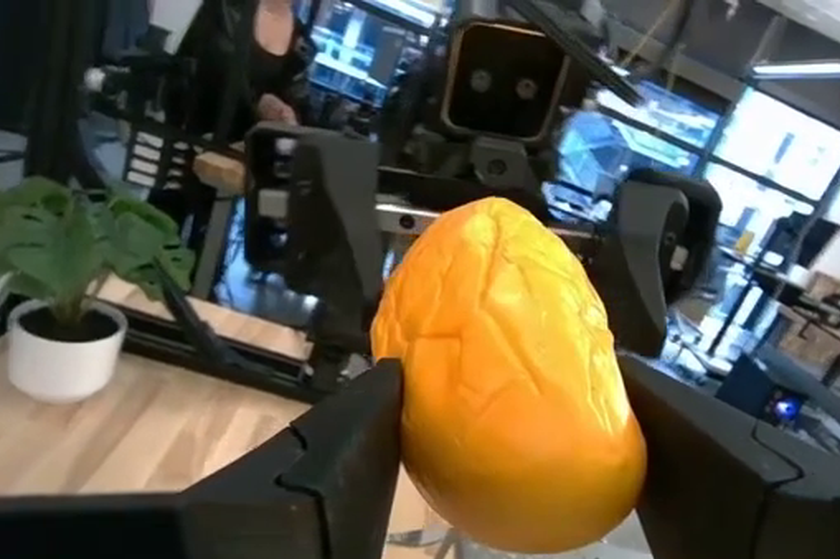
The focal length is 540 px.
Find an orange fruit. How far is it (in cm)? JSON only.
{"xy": [522, 434], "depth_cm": 8.6}
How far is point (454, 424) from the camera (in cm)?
9.1
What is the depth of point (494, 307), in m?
0.099
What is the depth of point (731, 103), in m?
4.826
